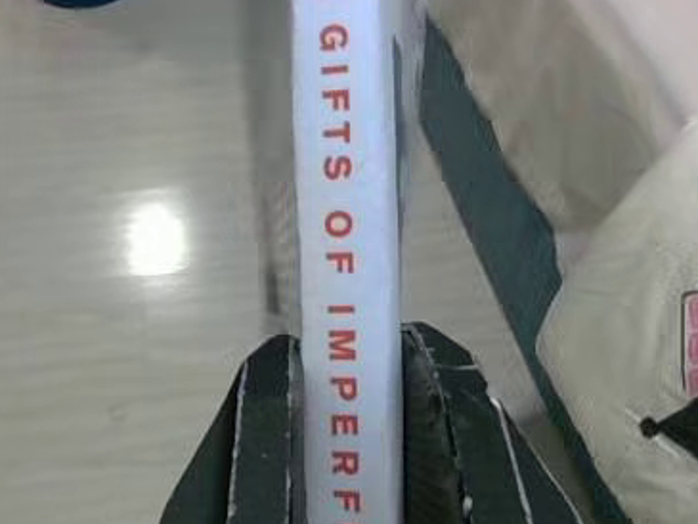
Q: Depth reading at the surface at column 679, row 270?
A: 62.2cm
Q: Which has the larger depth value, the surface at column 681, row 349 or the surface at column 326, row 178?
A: the surface at column 681, row 349
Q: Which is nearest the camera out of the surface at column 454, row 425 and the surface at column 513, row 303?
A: the surface at column 454, row 425
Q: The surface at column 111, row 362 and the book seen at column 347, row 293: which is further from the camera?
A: the surface at column 111, row 362
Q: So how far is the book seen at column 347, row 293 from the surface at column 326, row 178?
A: 1.3cm
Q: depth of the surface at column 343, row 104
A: 8.7cm
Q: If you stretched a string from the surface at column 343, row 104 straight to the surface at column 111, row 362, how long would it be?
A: 95.9cm
